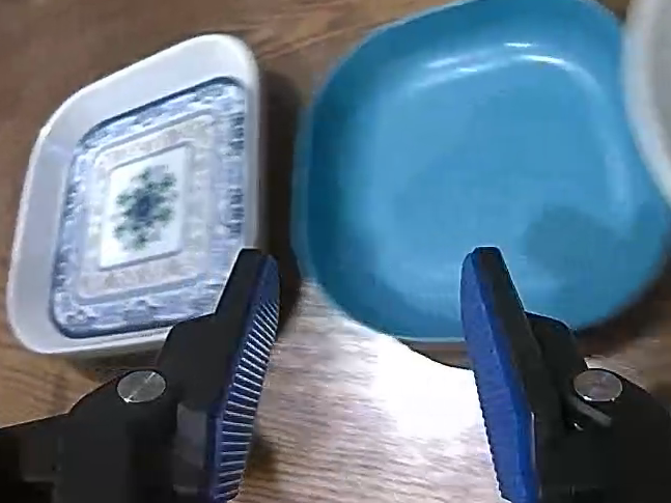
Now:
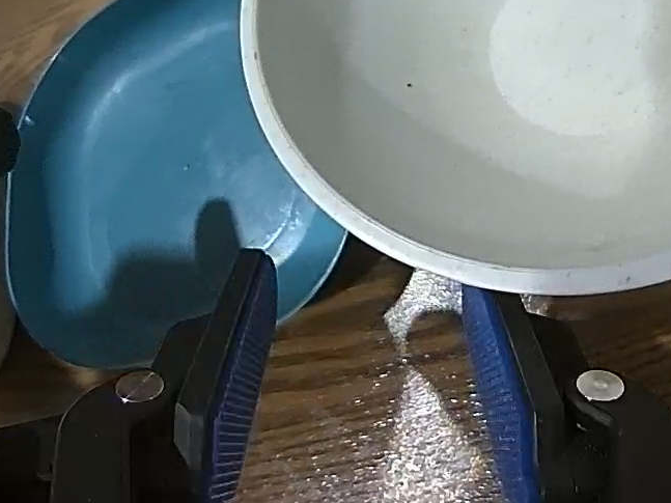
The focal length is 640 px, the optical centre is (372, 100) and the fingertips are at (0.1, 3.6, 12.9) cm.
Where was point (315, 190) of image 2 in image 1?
out of view
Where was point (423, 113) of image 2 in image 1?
out of view
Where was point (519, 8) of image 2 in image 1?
out of view
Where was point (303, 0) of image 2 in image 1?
[666, 63]
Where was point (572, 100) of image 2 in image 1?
out of view
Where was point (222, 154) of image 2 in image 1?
[521, 172]
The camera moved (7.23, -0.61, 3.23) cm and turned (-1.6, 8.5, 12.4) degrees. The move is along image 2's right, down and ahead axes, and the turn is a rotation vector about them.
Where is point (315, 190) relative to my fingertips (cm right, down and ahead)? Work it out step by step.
In image 1: out of view, so can't triangulate
Estimated depth ≈ 11.3 cm
Right of the camera = (x - centre x) · depth / focal length = (315 - 372) · 11.3 / 640 = -1.0 cm
Down from the camera = (y - centre y) · depth / focal length = (190 - 100) · 11.3 / 640 = 1.6 cm
From the fingertips = (right, down, depth) - fingertips = (-1.0, 1.6, 11.3) - (0.1, 3.6, 12.9) = (-1.1, -2.0, -1.6) cm
If I closed now, would that point be between the fingertips? no
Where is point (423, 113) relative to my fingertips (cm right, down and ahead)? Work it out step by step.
In image 1: out of view, so can't triangulate
Estimated depth ≈ 15.2 cm
Right of the camera = (x - centre x) · depth / focal length = (423 - 372) · 15.2 / 640 = 1.2 cm
Down from the camera = (y - centre y) · depth / focal length = (113 - 100) · 15.2 / 640 = 0.3 cm
From the fingertips = (right, down, depth) - fingertips = (1.2, 0.3, 15.2) - (0.1, 3.6, 12.9) = (1.1, -3.3, 2.3) cm
If I closed now, would that point be between the fingertips? no
